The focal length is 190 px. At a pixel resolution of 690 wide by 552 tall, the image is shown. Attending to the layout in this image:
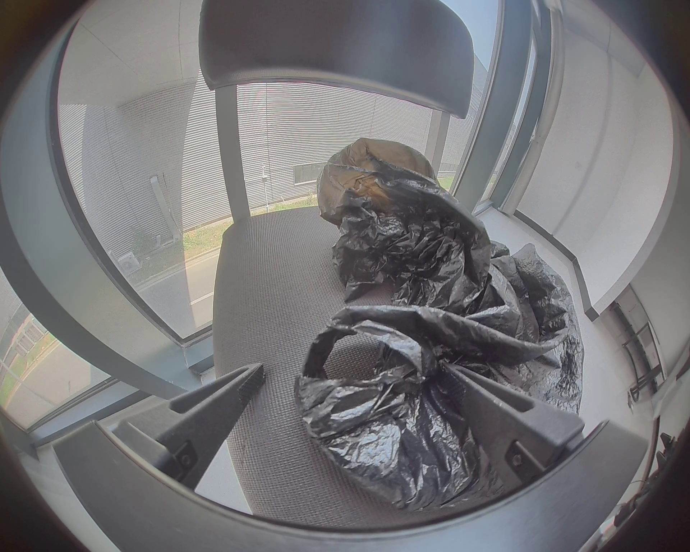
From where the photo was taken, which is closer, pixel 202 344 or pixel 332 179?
pixel 332 179

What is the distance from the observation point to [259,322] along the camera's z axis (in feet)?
0.411

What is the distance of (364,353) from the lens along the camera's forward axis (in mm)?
112

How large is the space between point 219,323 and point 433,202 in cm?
18.6

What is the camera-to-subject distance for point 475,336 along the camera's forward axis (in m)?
0.083

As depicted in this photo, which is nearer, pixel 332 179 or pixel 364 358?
pixel 364 358

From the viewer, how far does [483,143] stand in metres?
0.707

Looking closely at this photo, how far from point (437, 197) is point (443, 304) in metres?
0.076

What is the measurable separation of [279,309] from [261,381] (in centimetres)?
5.4

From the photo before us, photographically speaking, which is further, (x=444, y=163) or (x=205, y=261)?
(x=444, y=163)

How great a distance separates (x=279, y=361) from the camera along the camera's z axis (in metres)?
0.107

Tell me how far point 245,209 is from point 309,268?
0.143m

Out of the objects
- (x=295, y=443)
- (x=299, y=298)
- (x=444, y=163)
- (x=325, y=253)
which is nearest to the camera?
(x=295, y=443)

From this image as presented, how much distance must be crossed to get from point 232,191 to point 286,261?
0.445 feet

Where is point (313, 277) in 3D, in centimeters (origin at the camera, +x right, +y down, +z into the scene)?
(-2.6, 0.0, 15.5)

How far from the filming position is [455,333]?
0.085 metres

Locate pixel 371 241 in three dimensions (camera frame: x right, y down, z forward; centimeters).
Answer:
(2.1, -2.8, 14.1)

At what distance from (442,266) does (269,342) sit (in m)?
0.131

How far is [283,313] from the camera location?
13.1 cm

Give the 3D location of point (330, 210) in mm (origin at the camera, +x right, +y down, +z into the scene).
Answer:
(-14, -63, 168)

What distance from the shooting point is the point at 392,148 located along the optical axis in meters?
0.154

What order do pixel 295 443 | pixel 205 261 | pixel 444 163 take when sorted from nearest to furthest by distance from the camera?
1. pixel 295 443
2. pixel 205 261
3. pixel 444 163

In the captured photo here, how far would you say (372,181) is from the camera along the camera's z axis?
0.490 feet
